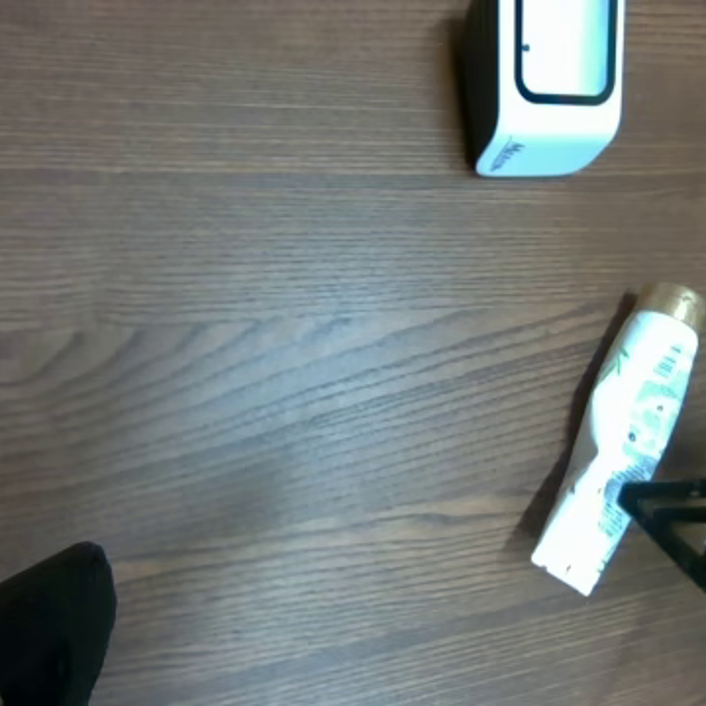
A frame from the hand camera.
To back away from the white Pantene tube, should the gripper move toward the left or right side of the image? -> left
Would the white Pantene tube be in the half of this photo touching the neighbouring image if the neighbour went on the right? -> yes
